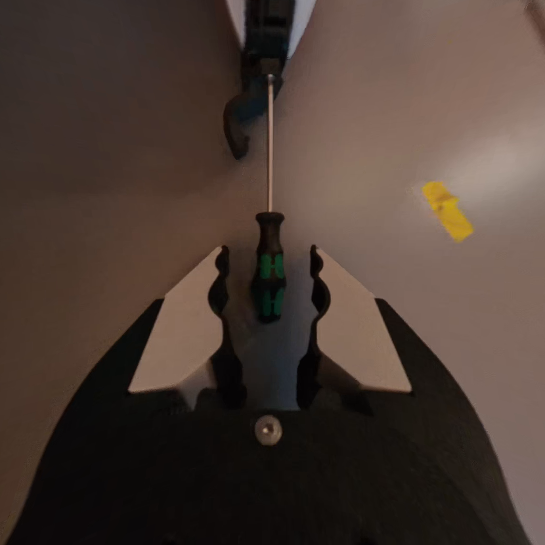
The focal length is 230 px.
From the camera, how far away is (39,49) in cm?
16.6

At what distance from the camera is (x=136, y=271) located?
143 millimetres

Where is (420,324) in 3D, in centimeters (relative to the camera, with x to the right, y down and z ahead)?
(11.2, 3.9, 17.2)

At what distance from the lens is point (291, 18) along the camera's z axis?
11.5 cm

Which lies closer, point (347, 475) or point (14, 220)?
point (347, 475)

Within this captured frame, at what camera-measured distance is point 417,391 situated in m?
0.061

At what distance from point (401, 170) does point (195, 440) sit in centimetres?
23.8

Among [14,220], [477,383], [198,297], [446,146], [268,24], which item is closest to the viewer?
[198,297]

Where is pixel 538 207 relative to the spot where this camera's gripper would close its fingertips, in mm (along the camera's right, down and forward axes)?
(261, -48, 71)

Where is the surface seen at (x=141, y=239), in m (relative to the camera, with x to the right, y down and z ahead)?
(-0.085, -0.021, 0.148)

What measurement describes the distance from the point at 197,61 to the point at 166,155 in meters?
0.094

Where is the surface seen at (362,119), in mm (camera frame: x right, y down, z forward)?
(81, -138, 207)

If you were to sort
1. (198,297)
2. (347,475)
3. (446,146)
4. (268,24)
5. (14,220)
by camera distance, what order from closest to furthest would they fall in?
(347,475), (198,297), (268,24), (14,220), (446,146)

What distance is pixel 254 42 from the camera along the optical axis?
119mm

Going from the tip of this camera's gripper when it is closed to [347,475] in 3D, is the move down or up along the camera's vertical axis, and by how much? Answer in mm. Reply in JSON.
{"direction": "down", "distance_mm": 54}

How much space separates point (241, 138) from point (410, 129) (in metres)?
0.173

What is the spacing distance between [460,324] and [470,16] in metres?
0.371

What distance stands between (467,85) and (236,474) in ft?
1.242

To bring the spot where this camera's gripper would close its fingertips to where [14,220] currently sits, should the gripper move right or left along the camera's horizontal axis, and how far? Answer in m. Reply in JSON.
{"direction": "left", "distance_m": 0.154}

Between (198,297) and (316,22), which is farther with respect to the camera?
(316,22)

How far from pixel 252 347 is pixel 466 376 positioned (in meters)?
0.161

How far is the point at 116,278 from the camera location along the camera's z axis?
140mm

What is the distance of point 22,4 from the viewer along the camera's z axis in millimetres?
172

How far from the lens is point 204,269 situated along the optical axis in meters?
0.110

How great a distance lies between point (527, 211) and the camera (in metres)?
0.219

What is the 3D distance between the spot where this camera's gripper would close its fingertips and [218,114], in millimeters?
121

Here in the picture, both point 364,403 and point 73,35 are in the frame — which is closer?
point 364,403
